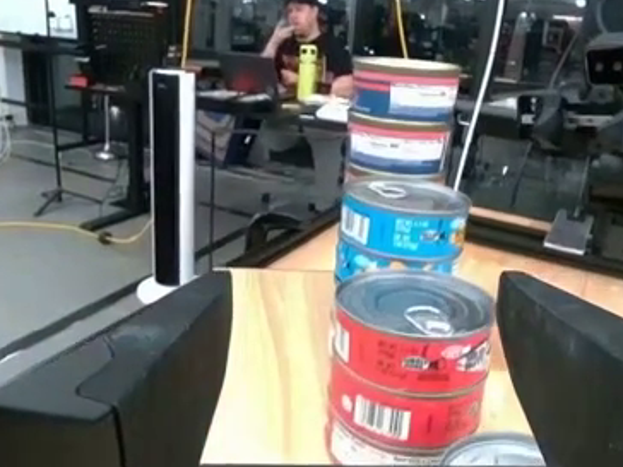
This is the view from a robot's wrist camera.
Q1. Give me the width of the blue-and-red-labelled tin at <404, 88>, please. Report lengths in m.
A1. Around 0.044 m across.

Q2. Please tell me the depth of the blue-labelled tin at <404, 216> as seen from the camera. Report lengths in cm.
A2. The camera is 34.3 cm from the blue-labelled tin at <404, 216>.

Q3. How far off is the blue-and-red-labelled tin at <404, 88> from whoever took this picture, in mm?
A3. Roughly 409 mm from the viewpoint.

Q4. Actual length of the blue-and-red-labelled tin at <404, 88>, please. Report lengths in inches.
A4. 3.0 in, roughly.

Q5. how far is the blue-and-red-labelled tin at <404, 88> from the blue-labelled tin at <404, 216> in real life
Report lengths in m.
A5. Approximately 0.116 m.

